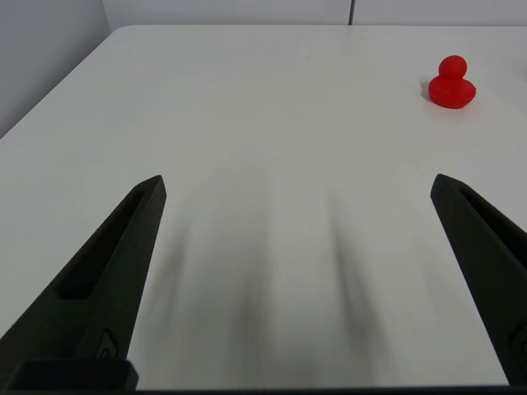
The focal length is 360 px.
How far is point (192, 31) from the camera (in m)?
0.56
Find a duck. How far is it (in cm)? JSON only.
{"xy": [451, 85], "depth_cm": 35.8}
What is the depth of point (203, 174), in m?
0.29
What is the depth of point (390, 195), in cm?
27.0
